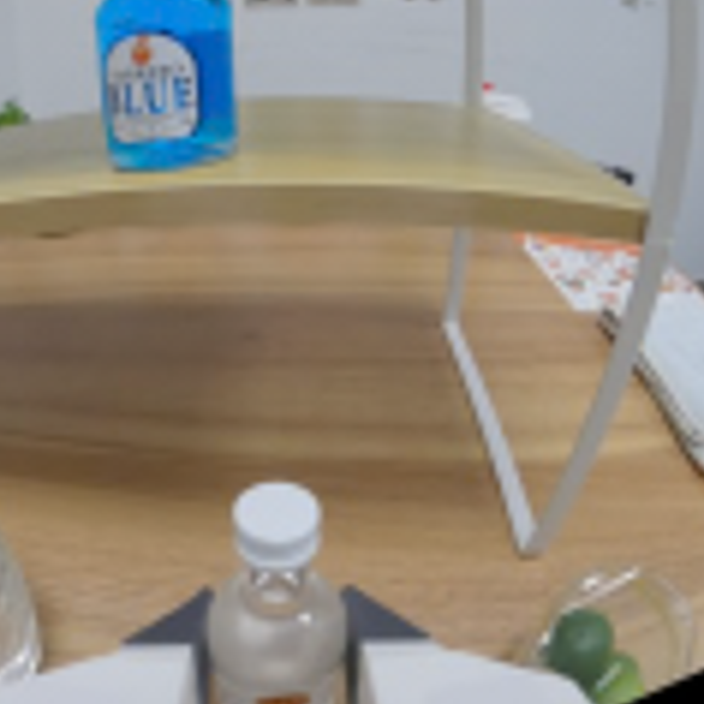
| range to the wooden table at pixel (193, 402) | 0.295 m |
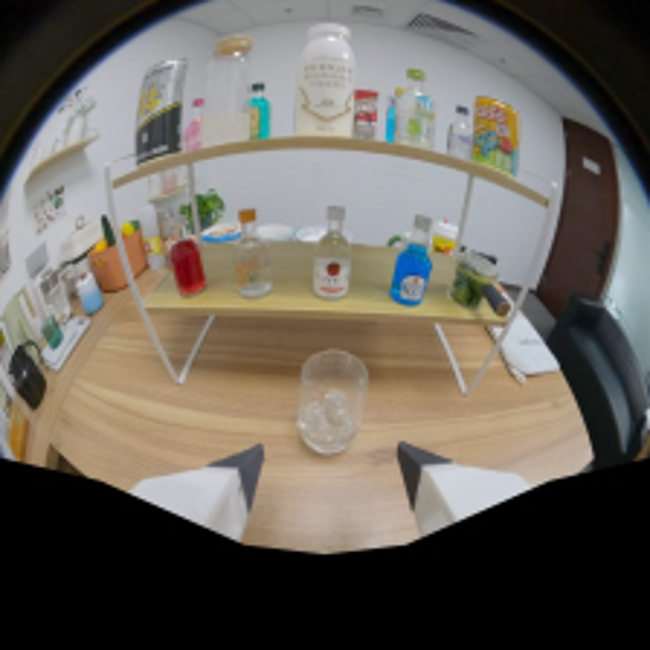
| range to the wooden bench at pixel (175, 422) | 0.309 m |
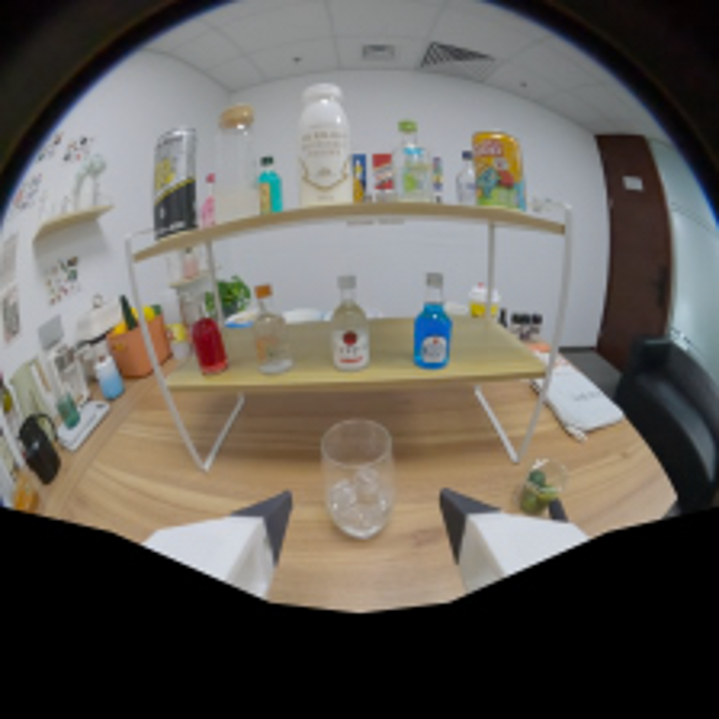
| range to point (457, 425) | 0.446 m |
